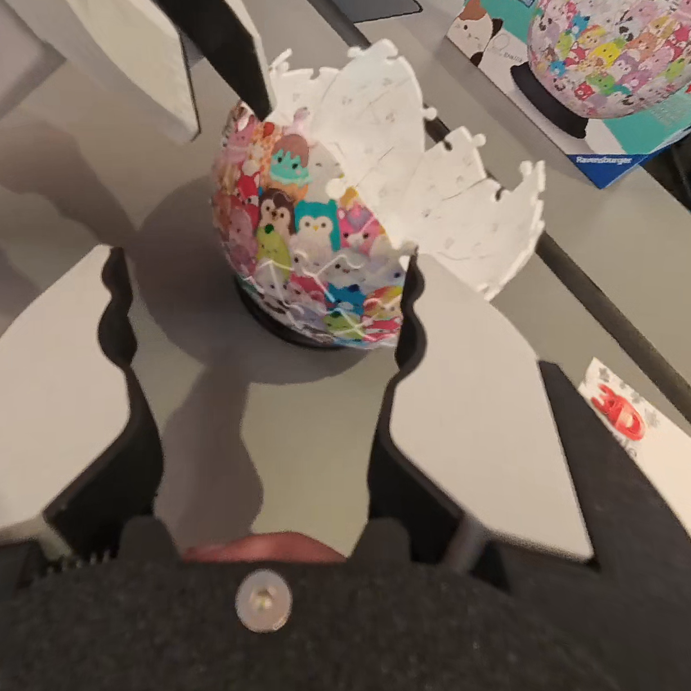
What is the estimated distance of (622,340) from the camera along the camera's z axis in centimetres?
32.4

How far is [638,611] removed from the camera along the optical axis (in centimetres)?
6.4

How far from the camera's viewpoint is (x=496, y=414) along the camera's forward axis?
0.084 m

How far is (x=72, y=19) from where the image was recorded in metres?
0.073

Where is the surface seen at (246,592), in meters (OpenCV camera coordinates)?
(-0.012, 0.027, 0.053)

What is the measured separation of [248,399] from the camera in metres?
0.210

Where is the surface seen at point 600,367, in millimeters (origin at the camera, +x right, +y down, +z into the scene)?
(145, 7, 307)

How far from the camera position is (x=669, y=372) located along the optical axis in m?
0.328

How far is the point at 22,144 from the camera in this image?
205 mm

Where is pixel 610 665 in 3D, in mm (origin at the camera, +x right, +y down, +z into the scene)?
(26, 33, 59)

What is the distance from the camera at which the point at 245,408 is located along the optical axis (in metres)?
0.208

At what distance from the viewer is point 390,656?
51 millimetres
